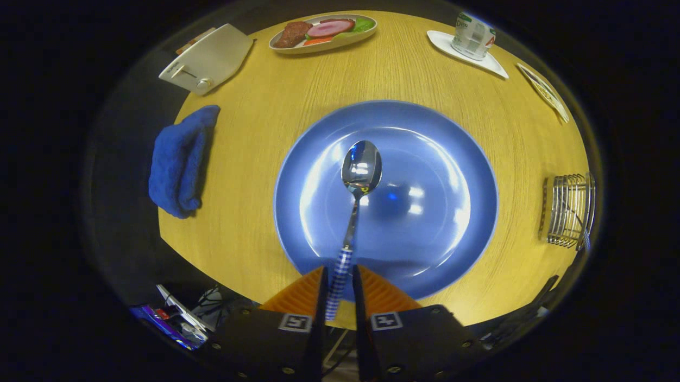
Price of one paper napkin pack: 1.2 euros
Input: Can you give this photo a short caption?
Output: A gripper holds a spoon over a blue plate on a wooden table.
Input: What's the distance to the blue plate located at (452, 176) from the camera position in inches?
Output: Approx. 5.8 inches.
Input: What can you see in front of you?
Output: I see a wooden table with a large blue plate, a spoon in my gripper, a blue cloth, a dish of food, a glass on a white dish and a wire rack.
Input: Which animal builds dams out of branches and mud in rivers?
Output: The beaver
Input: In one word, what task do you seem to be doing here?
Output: Tableware-handling
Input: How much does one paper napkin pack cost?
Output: 1.2 euros
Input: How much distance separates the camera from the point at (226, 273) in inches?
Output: Approx. 8.2 inches.
